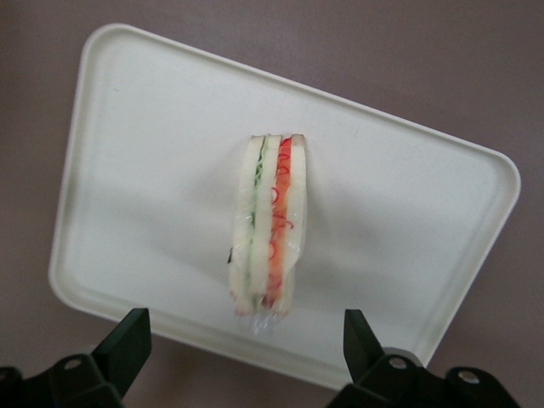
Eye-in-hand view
Give the depth of the surface at column 184, row 355 relative to the camera. Measure in millimetres. Digits only. -> 347
Where in the image do you see the sandwich, and how far from the camera (in millimetres)? Write "NOT_FOUND" for anything that's not in the picture. -> column 268, row 225, 235 mm
At which pixel can you see the tray, and how far away, in millimetres? Write "NOT_FOUND" for anything that's not in the picture. -> column 400, row 212, 296 mm
